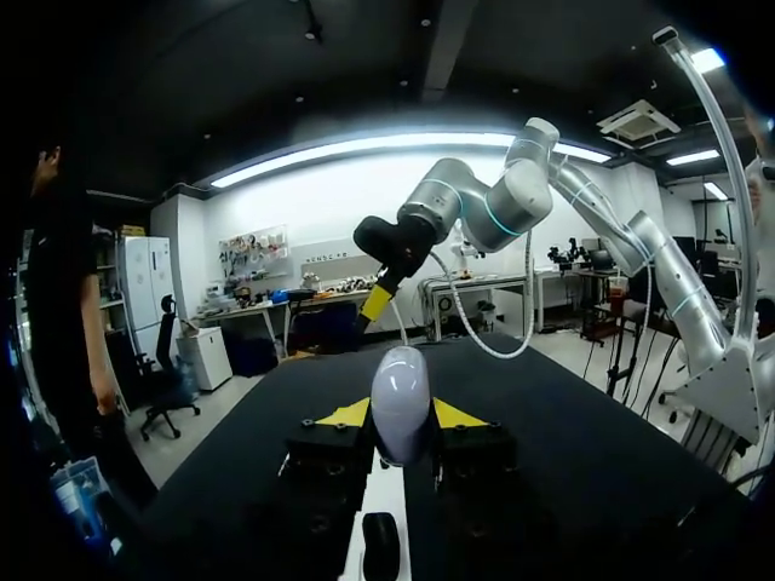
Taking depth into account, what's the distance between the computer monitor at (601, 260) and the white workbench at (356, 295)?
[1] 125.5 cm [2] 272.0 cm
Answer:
[2] 272.0 cm
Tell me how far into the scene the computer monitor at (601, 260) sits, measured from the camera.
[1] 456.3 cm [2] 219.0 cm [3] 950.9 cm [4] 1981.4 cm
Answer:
[2] 219.0 cm
